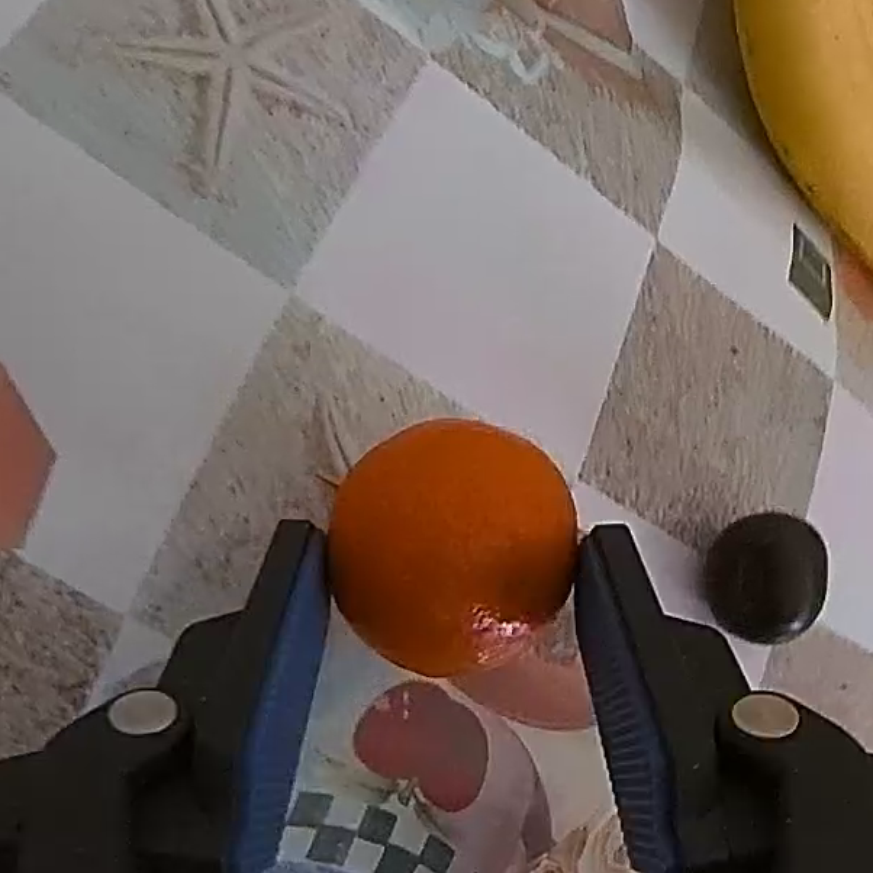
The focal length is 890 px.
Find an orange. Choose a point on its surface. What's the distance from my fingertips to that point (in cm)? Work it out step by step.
Where the fingertips would meet: at (440, 542), depth ≈ 13.1 cm
Orange: at (454, 530), depth ≈ 11.0 cm
Ahead = object depth - fingertip depth = 11.0 - 13.1 = -2.1 cm
Right of the fingertips ≈ 0.2 cm
Down from the fingertips ≈ -0.7 cm
Total distance = sqrt(ahead^2 + right^2 + down^2) = sqrt((-2.1)^2 + 0.2^2 + (-0.7)^2) = 2.2 cm
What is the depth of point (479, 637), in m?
0.111
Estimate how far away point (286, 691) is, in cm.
8.5
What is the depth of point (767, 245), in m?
0.226
